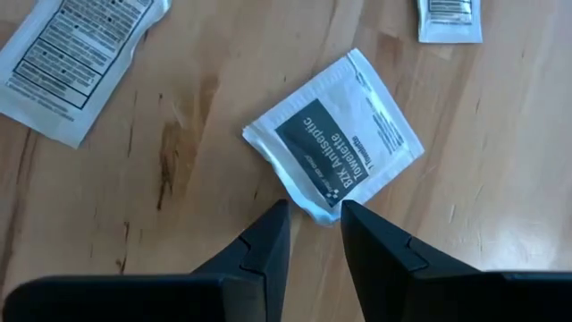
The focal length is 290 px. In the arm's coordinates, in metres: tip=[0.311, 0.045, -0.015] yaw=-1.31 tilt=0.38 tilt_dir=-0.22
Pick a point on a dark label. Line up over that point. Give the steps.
Dark label: pixel (344, 144)
Where the gripper would land: (320, 211)
Error right in the picture: about 0.007 m
Error up in the picture: about 0.025 m
Picture right, in the arm's axes = (cos(yaw), sin(yaw)) = (cos(-1.31), sin(-1.31)) = (0.258, -0.966)
Picture up, in the arm's axes = (-sin(yaw), cos(yaw)) = (0.966, 0.258)
Move = error right * picture right + error up * picture up = 0.007 * (0.258, -0.966) + 0.025 * (0.966, 0.258) = (0.026, 0.000) m
Goal = tip + move = (0.311, 0.045) + (0.026, 0.000) = (0.337, 0.045) m
Distance to move = sqrt(0.026^2 + 0.000^2) = 0.026 m
Lined up already (within 0.02 m)? 0.026 >= 0.02, so no
